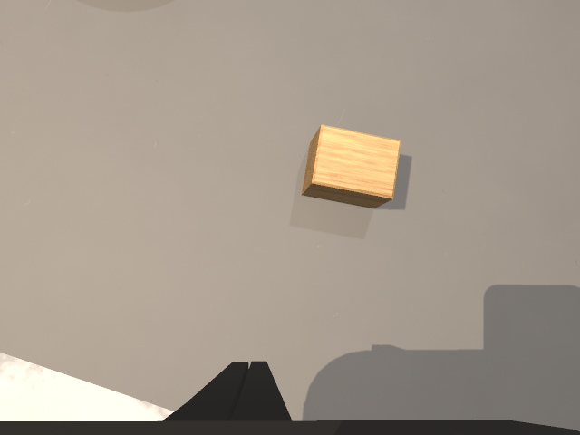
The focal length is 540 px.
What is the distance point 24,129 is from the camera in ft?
0.891

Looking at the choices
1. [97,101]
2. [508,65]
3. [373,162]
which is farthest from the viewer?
[508,65]

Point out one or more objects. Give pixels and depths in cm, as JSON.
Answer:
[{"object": "block", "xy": [351, 167], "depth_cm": 25.5}]

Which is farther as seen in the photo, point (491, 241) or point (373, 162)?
point (491, 241)

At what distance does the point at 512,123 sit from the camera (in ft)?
1.005

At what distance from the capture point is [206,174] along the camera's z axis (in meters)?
0.280

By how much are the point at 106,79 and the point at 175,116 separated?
0.131ft

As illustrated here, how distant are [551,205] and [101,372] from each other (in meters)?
0.254

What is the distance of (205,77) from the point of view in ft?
0.942

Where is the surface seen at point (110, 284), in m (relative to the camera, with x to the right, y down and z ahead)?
(-0.088, 0.033, 0.267)

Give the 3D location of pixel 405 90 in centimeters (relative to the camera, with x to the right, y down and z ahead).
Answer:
(6.4, -7.1, 30.1)

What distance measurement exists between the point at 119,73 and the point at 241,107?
6.5 cm

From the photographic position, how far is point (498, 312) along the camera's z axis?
0.953 ft

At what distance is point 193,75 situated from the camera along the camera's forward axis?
28.6 cm

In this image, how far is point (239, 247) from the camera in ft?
0.910

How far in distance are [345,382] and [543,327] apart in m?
0.112

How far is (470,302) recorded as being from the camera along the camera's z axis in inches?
11.39
